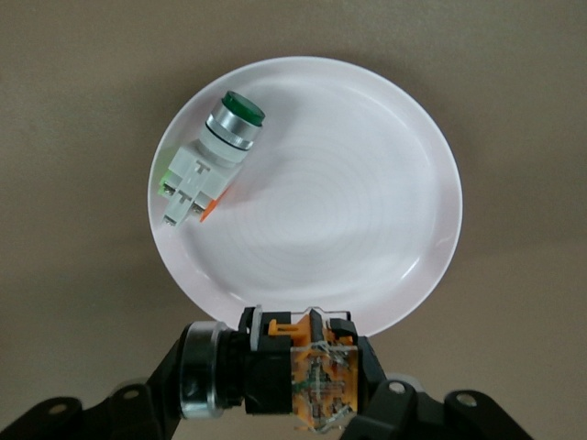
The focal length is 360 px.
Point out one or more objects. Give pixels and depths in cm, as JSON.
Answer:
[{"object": "orange switch", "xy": [284, 374], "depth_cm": 12.3}, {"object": "plate", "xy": [367, 211], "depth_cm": 22.0}]

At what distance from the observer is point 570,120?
191 millimetres

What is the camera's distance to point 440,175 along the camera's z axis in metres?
0.20

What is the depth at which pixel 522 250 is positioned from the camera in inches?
8.85

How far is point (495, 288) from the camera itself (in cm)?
23.7

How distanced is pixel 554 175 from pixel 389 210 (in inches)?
3.78

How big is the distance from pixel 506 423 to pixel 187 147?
0.564ft

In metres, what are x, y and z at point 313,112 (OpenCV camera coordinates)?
(0.010, -0.061, 0.197)

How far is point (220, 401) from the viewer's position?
12.4 centimetres

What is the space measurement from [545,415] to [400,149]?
0.25 m

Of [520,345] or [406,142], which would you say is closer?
[406,142]

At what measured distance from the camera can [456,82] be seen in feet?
0.62

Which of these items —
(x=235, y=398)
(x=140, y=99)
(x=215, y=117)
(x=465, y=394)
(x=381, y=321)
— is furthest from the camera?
(x=381, y=321)

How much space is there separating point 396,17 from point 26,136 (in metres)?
0.23

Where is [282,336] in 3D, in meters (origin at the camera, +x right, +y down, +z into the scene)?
(-0.005, 0.042, 0.130)

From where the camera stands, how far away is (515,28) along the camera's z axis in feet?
0.58

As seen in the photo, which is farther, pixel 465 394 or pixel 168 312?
pixel 168 312

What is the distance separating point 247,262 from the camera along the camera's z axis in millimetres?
242
